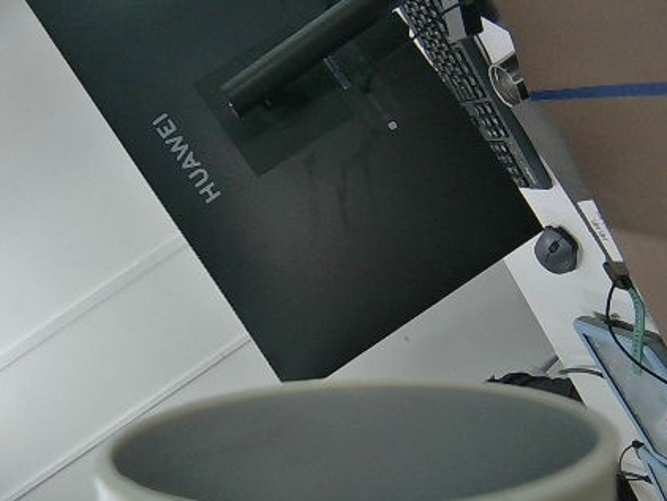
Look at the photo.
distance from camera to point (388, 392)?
about 15.3 centimetres

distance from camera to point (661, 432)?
about 116.9 centimetres

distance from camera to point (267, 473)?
about 15.2 centimetres

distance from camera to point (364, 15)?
about 70.0 centimetres

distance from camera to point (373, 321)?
about 74.1 centimetres

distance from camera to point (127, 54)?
about 78.0 centimetres

